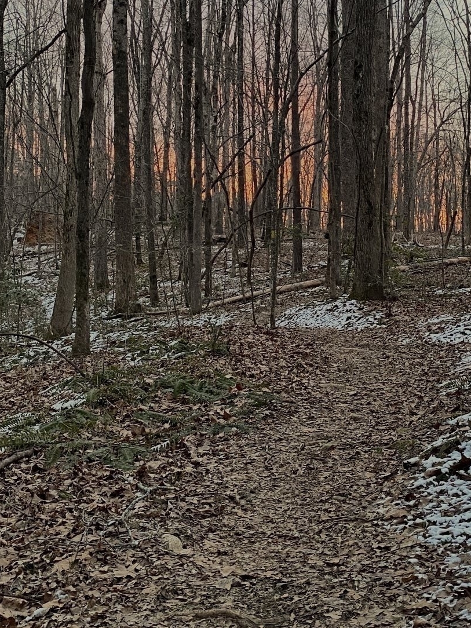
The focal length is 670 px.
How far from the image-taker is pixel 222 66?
64.8 feet

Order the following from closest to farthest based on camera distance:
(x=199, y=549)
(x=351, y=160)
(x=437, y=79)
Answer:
(x=199, y=549), (x=351, y=160), (x=437, y=79)

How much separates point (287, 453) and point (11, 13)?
17393mm

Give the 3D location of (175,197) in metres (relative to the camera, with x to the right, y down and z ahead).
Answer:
(-2.33, -4.75, 27.52)

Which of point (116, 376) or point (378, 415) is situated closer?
point (378, 415)

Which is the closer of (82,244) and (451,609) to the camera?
(451,609)

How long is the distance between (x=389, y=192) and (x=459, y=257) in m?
2.42

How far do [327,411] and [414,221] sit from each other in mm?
32625

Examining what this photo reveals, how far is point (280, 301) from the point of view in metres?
13.9

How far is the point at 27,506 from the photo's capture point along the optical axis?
4.82m

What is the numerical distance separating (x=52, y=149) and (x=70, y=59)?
73.7ft

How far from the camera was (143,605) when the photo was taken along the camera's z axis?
3802mm

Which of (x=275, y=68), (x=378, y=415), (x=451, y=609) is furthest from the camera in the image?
(x=275, y=68)

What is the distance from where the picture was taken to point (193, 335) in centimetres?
1017

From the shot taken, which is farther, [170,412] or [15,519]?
[170,412]

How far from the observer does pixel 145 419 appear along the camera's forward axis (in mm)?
6506

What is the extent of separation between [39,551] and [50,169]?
26501mm

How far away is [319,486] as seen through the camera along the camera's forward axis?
5.15m

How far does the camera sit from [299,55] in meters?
23.0

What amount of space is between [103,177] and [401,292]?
1625 cm

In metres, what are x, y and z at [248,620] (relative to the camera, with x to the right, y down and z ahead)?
(0.08, 1.58, 3.57)

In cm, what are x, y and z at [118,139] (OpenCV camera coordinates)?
(-202, -308, 1207)

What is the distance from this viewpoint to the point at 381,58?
1286cm
